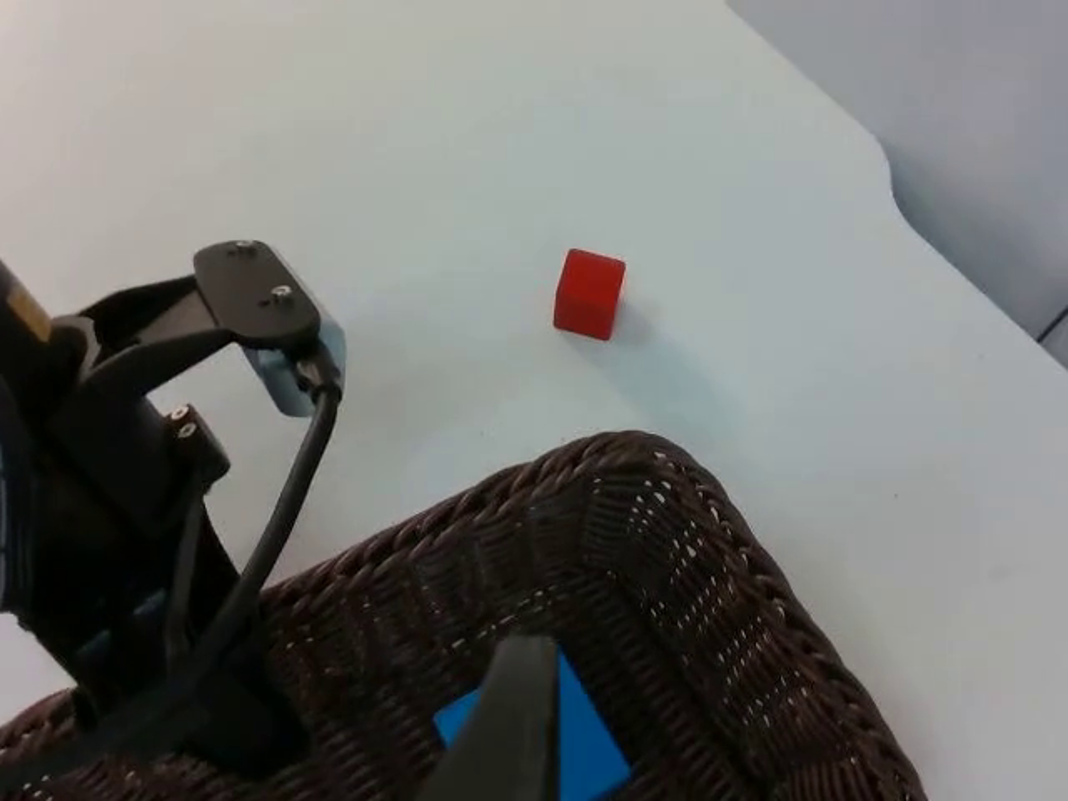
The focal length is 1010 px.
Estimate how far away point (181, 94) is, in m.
0.549
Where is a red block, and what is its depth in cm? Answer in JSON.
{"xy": [588, 294], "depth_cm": 47.1}
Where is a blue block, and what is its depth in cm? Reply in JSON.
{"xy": [574, 735], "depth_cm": 34.2}
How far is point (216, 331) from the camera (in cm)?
27.2
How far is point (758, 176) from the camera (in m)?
0.549
